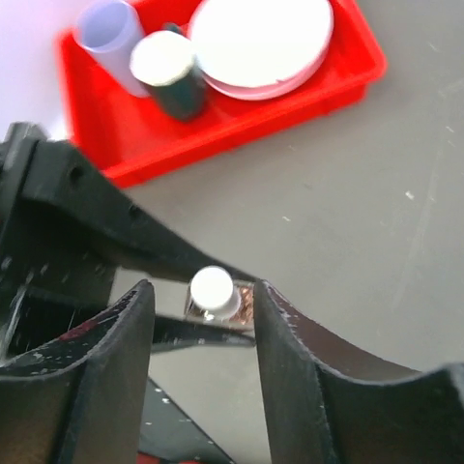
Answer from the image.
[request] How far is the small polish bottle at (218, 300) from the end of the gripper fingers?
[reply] approx. 1.8 centimeters
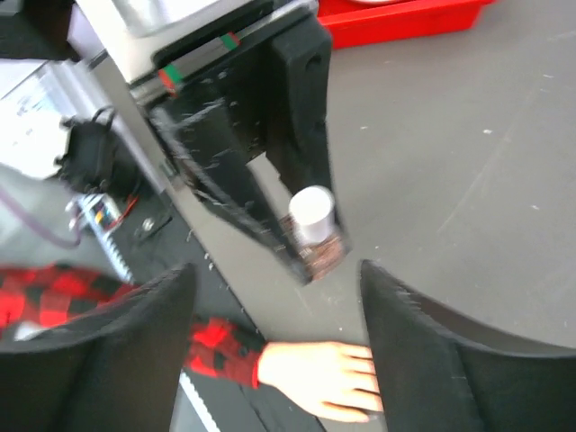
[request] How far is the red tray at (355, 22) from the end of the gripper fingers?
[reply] approx. 41.5 centimeters
